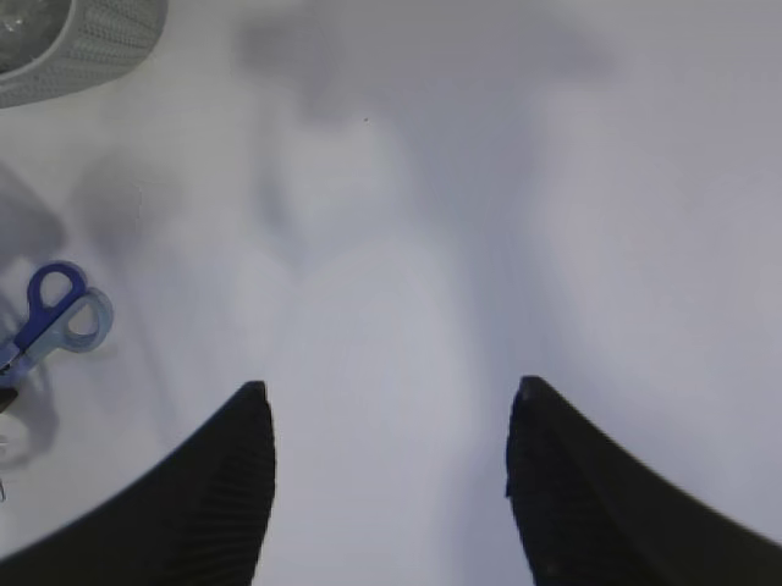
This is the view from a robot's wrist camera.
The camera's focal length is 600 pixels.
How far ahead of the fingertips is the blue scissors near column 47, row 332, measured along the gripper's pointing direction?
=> Approximately 195 mm.
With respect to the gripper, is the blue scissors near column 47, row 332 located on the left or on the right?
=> Left.
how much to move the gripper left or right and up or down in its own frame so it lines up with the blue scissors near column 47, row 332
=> Left by 185 mm, then down by 96 mm.
